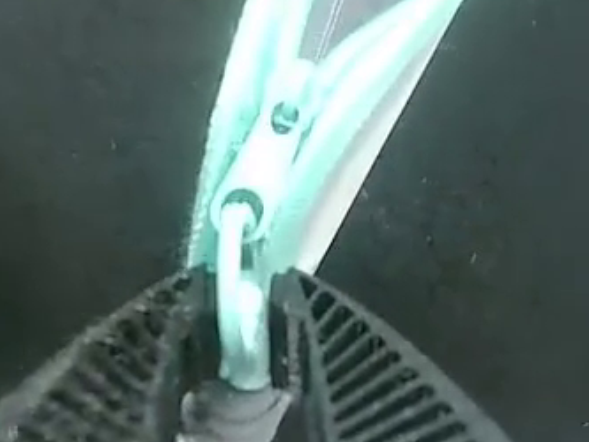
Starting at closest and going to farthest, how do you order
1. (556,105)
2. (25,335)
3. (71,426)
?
(71,426) → (25,335) → (556,105)

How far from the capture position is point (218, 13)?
37.7 cm

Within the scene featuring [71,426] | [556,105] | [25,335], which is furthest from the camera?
[556,105]

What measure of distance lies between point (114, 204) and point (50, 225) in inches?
1.03

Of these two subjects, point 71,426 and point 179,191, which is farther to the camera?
point 179,191

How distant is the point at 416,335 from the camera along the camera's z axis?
1.143 ft

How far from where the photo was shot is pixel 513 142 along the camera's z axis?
0.409m

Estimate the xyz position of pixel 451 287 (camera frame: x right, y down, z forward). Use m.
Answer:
(0.071, 0.030, 0.364)

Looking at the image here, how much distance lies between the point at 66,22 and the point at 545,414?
0.884 ft

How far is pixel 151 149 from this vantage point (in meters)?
0.340

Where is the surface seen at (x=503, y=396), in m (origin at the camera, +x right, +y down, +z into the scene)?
(0.089, 0.075, 0.351)

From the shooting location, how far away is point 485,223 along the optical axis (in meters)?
0.384

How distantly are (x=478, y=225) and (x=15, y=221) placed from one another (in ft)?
0.680

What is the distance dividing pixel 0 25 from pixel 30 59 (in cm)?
2.0

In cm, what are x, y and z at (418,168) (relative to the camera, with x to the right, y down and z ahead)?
(5.9, -2.5, 38.3)

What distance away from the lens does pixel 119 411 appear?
0.097 m

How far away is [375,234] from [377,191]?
0.069 ft

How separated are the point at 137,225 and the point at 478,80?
0.200 metres

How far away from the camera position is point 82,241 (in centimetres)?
31.5

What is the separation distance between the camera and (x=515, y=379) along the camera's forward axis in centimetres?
35.6

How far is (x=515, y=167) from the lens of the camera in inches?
15.85
